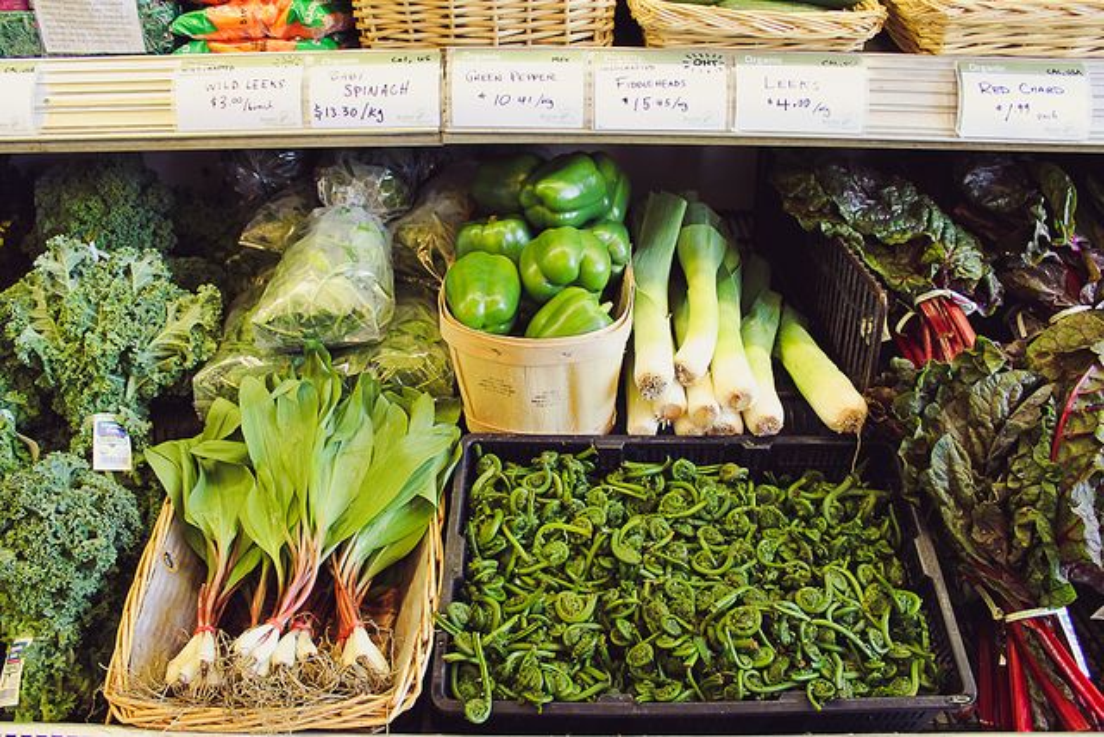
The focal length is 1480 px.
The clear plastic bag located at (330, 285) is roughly 0.16m across.
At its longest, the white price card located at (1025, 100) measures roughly 0.12m.
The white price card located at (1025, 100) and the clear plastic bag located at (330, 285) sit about 0.66m from each other.
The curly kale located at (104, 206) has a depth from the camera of 1.49m.
